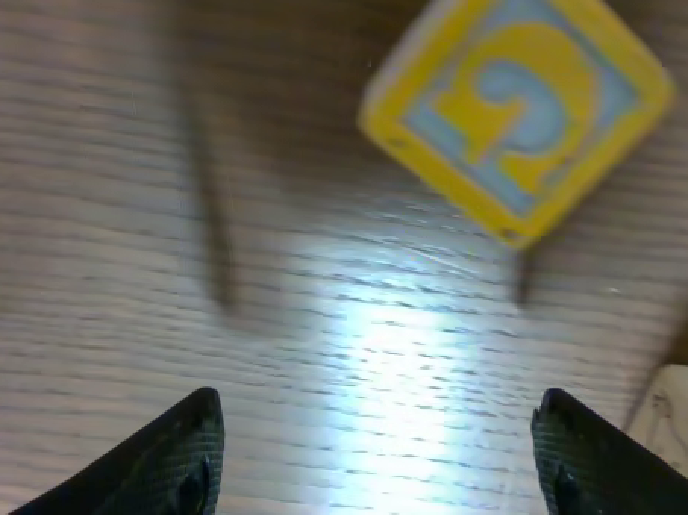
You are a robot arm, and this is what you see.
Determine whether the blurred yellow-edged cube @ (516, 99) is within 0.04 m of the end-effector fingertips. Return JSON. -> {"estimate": false}
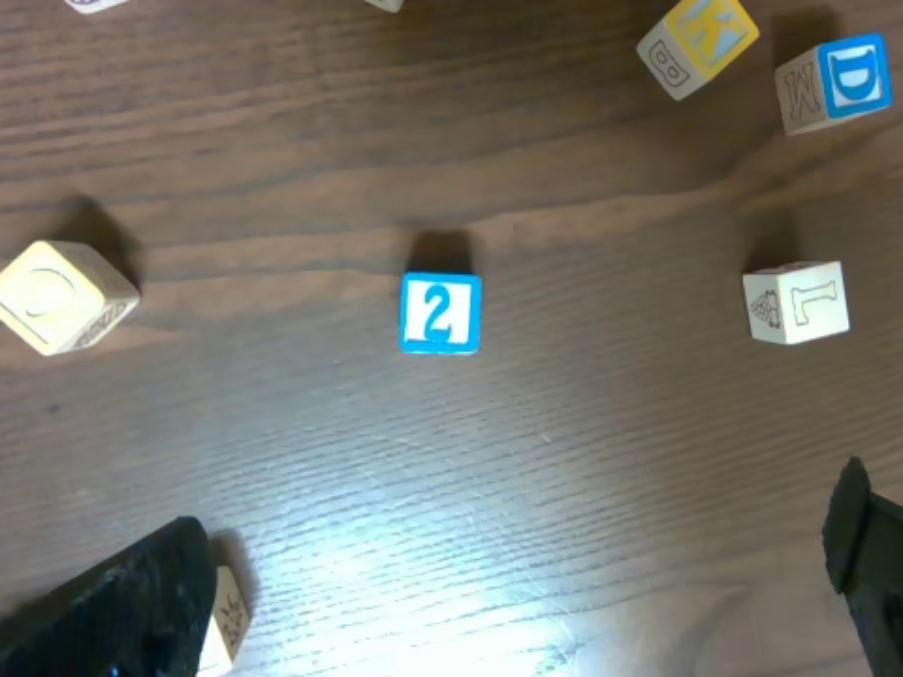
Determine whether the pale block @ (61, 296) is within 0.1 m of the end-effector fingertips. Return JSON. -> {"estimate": false}
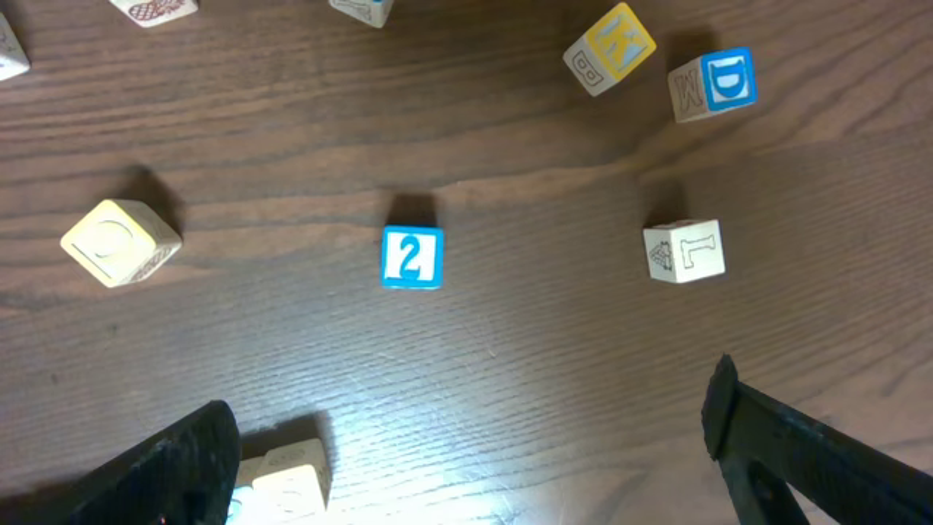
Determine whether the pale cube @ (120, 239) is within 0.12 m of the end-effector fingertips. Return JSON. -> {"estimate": false}
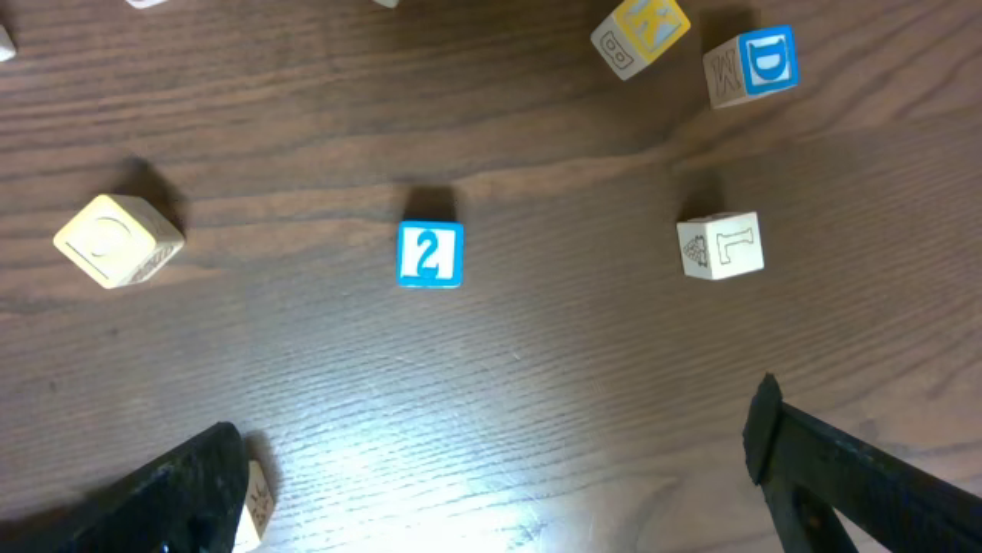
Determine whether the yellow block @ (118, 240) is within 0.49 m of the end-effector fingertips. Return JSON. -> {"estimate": true}
